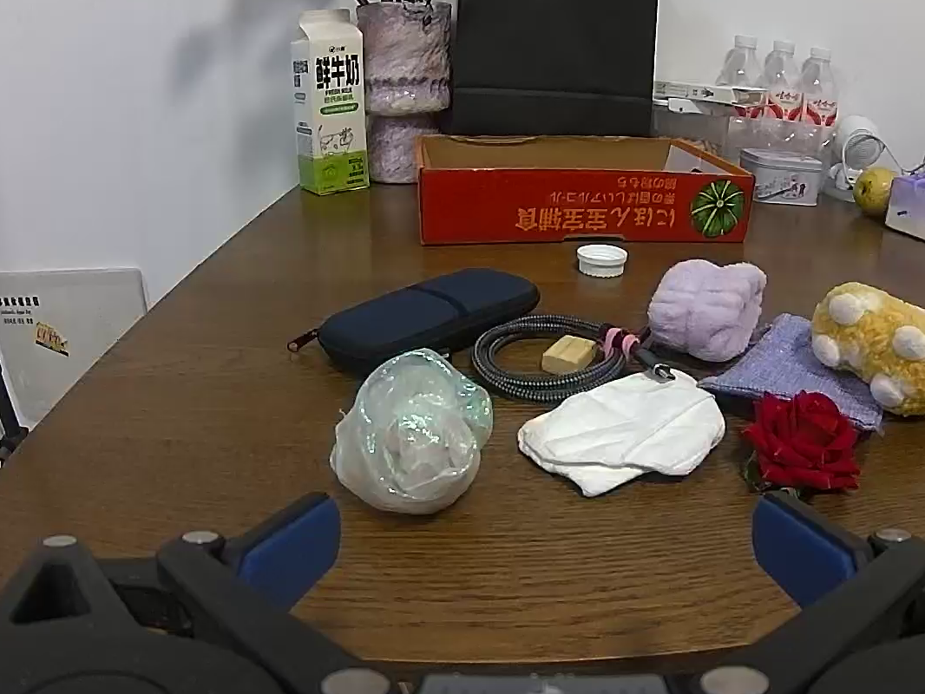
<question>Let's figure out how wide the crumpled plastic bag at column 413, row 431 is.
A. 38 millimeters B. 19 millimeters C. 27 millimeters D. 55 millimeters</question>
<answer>D</answer>
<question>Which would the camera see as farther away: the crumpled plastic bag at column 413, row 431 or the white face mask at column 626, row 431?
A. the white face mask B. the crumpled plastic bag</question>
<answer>A</answer>
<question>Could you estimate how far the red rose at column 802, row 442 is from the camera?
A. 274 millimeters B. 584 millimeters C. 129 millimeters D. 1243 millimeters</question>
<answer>A</answer>
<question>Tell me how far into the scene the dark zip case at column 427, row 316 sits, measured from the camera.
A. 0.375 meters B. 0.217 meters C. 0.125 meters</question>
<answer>A</answer>
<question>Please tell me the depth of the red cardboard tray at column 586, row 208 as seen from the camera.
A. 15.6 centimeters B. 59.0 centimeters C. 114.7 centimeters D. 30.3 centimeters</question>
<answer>B</answer>
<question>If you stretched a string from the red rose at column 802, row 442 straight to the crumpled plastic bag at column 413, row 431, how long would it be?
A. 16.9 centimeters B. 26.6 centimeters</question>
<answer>A</answer>
